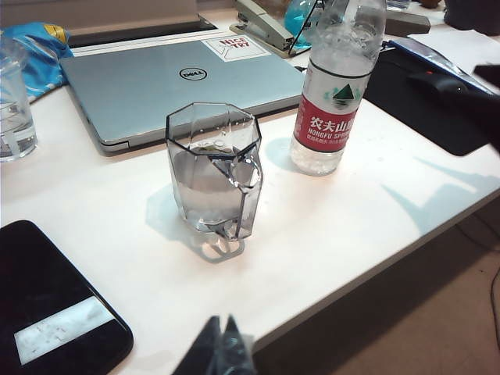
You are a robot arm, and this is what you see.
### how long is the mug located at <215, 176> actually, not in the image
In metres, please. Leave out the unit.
0.13

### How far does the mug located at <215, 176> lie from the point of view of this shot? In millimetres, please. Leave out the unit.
277

